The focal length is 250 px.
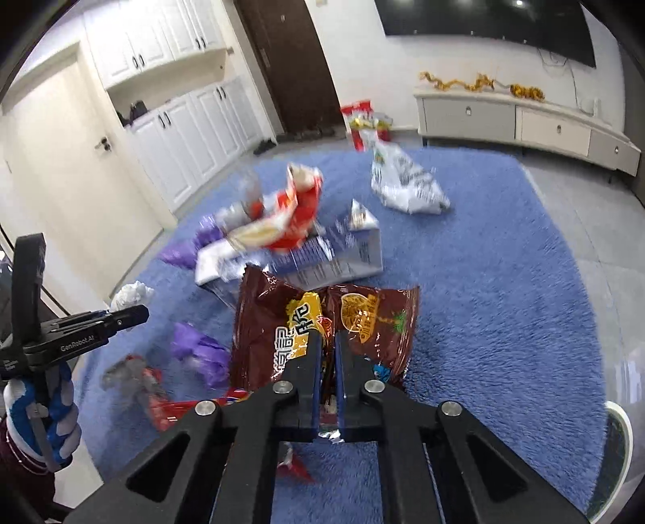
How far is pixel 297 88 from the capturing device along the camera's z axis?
207.3 cm

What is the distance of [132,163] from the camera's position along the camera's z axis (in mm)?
1303

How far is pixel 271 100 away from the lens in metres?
2.22

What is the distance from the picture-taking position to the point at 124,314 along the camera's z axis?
6.51 inches

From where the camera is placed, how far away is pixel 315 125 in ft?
7.22

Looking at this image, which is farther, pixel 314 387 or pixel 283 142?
pixel 283 142

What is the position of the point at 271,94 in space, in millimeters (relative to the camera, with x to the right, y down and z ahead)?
(-618, -1988, 2186)

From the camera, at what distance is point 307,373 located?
0.09 m

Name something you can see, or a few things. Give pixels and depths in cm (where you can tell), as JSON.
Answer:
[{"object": "brown snack bag", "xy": [323, 331]}, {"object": "white-and-grey bag", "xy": [407, 181], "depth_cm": 24.3}]

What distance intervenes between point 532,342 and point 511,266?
0.07 m

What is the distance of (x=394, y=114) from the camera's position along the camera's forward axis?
1486mm

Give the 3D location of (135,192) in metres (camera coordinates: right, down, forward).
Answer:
(-1.510, -0.647, 1.445)

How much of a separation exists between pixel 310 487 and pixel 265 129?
295.6 cm

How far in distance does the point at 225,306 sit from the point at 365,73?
1851 mm

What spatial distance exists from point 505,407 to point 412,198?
0.20 metres

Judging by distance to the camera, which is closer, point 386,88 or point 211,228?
point 211,228

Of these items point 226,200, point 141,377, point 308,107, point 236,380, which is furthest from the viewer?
point 308,107

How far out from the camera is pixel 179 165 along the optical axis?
1638 millimetres
